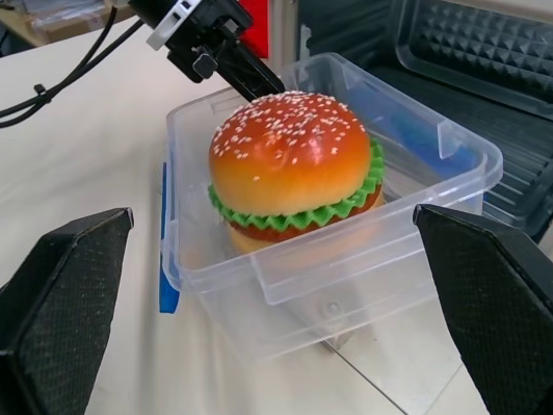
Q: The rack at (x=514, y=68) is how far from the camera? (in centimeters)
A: About 40.3 cm.
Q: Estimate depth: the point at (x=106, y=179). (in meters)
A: About 0.384 m.
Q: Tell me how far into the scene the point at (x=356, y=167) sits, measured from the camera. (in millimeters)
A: About 196 mm.
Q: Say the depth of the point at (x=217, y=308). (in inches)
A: About 7.4 in.
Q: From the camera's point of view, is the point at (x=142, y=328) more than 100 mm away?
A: Yep.
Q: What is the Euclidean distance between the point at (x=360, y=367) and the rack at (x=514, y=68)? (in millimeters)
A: About 331 mm.
